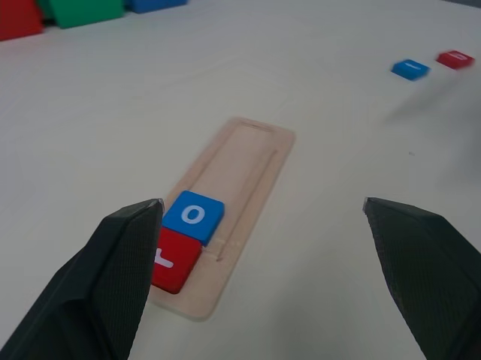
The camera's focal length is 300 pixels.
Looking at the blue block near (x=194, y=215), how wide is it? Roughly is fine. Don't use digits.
Three centimetres
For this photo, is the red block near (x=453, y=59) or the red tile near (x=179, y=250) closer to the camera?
The red tile
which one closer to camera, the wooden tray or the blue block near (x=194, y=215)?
The blue block
